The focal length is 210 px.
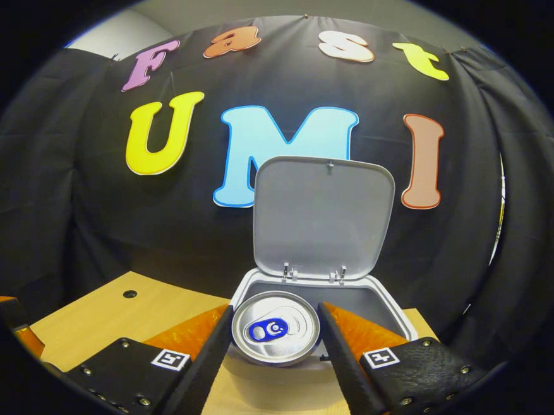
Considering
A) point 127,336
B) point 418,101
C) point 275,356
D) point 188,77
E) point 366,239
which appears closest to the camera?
point 275,356

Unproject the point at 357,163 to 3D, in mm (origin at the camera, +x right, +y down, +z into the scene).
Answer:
(101, -64, 235)

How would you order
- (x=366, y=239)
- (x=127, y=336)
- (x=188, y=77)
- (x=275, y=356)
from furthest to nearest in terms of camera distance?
1. (x=188, y=77)
2. (x=127, y=336)
3. (x=366, y=239)
4. (x=275, y=356)

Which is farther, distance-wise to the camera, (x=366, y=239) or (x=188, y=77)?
(x=188, y=77)

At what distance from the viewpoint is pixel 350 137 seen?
43.0cm

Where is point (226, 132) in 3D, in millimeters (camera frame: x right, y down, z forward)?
(-129, -223, 477)

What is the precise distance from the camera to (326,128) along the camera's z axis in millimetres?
429

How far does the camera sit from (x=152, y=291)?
1.883 feet

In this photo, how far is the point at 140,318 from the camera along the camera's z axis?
1.320ft

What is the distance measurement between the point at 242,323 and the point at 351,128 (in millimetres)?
481

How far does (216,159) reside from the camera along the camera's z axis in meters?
0.488

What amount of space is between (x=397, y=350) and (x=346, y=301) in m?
0.240

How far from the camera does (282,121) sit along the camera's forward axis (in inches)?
17.65

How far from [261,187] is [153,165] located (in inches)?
17.91

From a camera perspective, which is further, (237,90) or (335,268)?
(237,90)

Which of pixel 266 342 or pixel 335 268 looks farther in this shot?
pixel 335 268

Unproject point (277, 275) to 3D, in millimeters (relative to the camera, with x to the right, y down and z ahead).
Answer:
(0, 115, 285)

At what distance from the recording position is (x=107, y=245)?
0.607 metres

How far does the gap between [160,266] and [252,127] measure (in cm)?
58.7

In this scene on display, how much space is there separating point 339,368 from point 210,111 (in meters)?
0.613

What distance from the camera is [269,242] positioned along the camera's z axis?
0.905 feet

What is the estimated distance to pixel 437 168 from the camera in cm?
42.0

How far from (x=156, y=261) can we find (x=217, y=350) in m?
0.647
